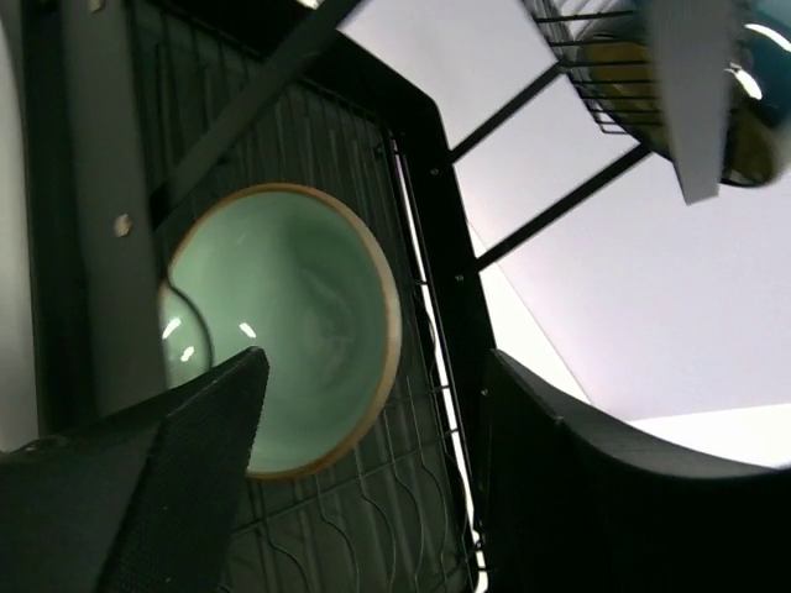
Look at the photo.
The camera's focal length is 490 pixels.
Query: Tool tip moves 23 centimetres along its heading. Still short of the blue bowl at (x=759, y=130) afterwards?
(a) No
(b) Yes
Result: (a)
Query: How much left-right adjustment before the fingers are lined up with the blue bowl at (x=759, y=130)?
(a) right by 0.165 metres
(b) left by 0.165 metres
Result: (a)
